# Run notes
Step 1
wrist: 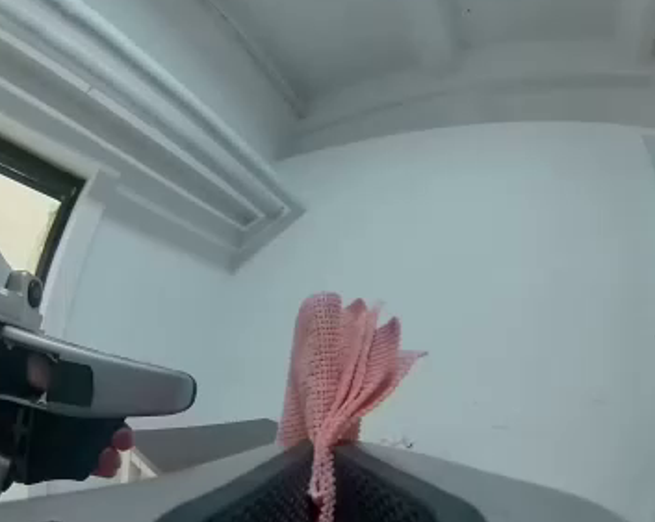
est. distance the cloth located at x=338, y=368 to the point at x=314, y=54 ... 2.99 meters
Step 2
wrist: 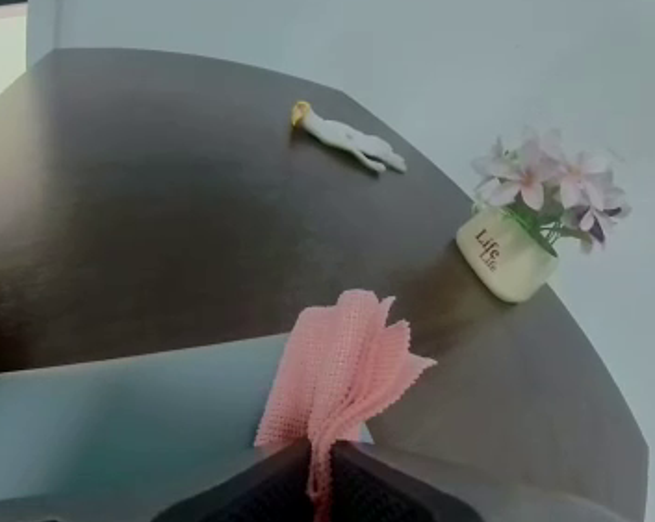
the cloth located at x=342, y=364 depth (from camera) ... 0.11 meters
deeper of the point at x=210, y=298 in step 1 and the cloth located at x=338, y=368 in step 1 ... the point at x=210, y=298 in step 1
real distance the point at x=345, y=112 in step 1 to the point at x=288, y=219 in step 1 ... 1.16 meters
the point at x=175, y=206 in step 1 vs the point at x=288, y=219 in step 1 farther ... the point at x=288, y=219 in step 1
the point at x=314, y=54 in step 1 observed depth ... 2.36 meters
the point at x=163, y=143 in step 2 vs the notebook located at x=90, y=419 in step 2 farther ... the point at x=163, y=143 in step 2
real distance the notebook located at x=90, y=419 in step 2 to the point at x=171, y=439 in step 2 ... 0.03 meters
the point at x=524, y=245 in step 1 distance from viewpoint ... 1.23 meters
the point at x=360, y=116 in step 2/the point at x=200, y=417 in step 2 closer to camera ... the point at x=200, y=417 in step 2
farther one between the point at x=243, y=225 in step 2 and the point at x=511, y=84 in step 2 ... the point at x=511, y=84 in step 2
